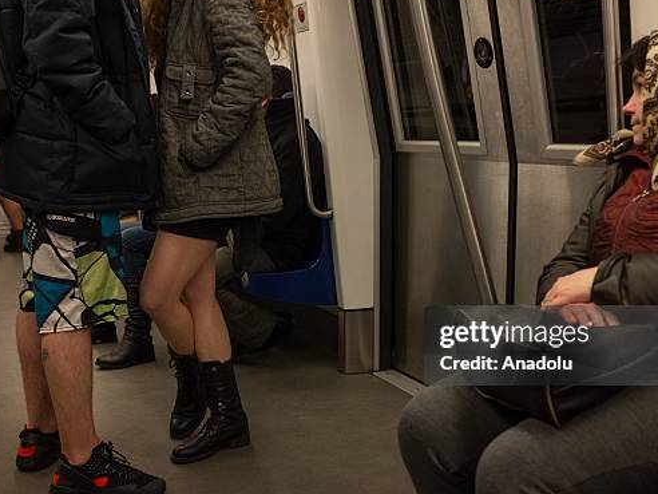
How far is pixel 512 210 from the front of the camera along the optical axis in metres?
2.91

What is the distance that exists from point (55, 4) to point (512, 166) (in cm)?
142

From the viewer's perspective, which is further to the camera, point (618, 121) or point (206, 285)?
point (206, 285)

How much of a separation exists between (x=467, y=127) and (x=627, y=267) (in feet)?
5.95

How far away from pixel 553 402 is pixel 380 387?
6.74 feet

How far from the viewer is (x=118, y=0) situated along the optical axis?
2260 millimetres

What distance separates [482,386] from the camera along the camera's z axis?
158cm

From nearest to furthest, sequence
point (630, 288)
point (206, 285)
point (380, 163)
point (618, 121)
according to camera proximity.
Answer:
point (630, 288) < point (618, 121) < point (206, 285) < point (380, 163)

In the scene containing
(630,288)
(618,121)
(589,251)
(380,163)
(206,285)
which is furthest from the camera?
(380,163)

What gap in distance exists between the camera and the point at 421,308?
140 inches

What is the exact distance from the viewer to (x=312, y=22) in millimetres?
3479

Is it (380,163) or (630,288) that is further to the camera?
(380,163)

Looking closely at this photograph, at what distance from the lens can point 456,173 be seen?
7.38 ft

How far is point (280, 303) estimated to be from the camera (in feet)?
14.7

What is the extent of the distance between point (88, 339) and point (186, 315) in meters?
0.37

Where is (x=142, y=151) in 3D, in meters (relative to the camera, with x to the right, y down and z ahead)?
(-0.44, -0.23, 2.31)

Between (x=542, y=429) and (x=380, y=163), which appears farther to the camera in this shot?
(x=380, y=163)

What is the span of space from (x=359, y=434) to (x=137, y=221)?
87.9 inches

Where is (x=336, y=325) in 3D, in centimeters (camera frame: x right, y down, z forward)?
(3, 34, 420)

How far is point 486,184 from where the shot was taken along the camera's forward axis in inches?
120

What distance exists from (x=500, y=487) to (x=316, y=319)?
2885 mm

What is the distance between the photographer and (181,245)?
254 cm

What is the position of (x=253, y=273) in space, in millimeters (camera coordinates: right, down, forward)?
(-300, 106, 3856)
